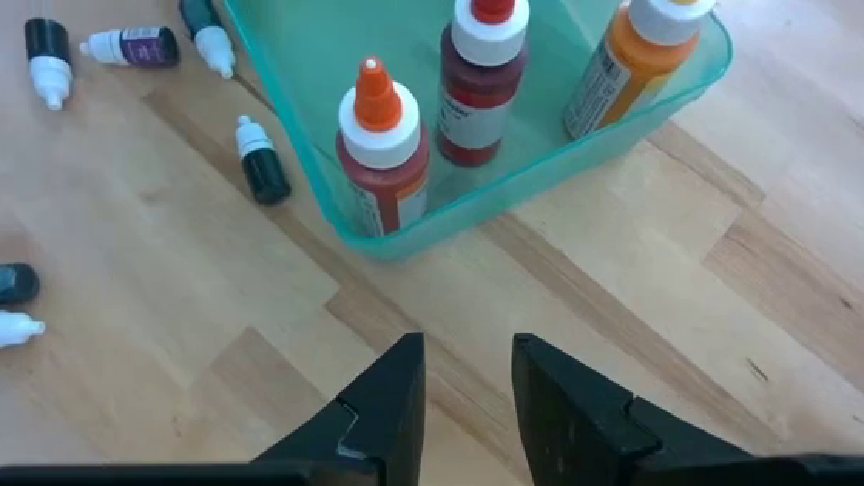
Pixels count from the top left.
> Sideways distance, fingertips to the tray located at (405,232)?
From here, 0.8 inches to the left.
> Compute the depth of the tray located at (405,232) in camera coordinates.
Roughly 7.9 inches.
